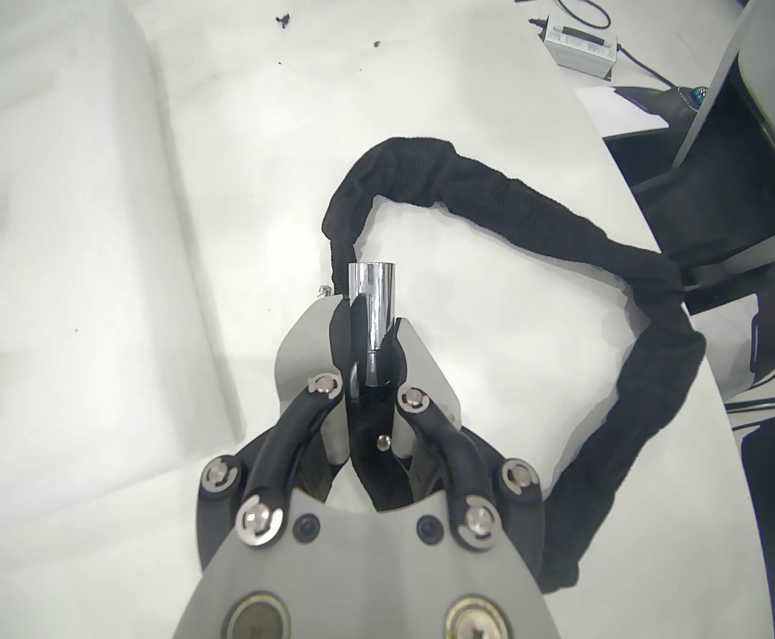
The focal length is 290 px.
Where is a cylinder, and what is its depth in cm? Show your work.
Pixel: (372, 285)
Edge pixels: (371, 262), (371, 386)
Size in the image = 386 - 262 = 124 px
Physical size ~ 5.0 cm
Distance from the camera = focal length * physical size / size in the image = 290 * 5.0 / 124 = 11.7 cm
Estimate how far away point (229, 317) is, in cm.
15.0
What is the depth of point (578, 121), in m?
0.18
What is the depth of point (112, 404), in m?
0.11
